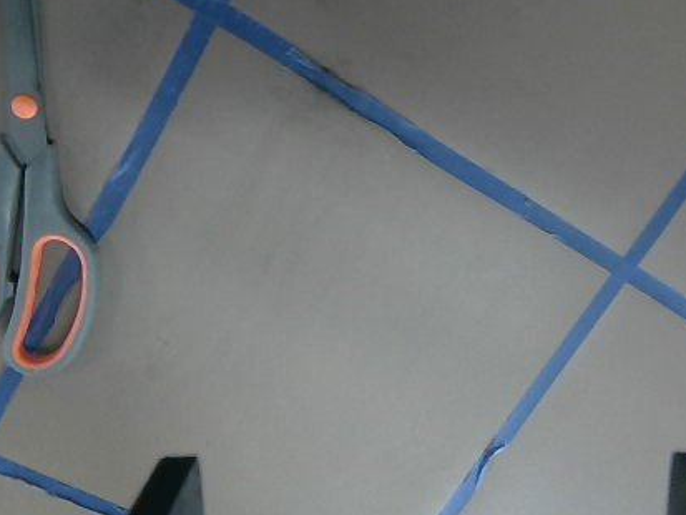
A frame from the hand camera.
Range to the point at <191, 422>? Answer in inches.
15.0

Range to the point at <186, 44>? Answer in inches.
13.4

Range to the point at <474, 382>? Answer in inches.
15.5

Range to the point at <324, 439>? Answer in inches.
15.4

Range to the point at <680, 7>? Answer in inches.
14.2

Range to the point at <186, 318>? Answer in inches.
14.5

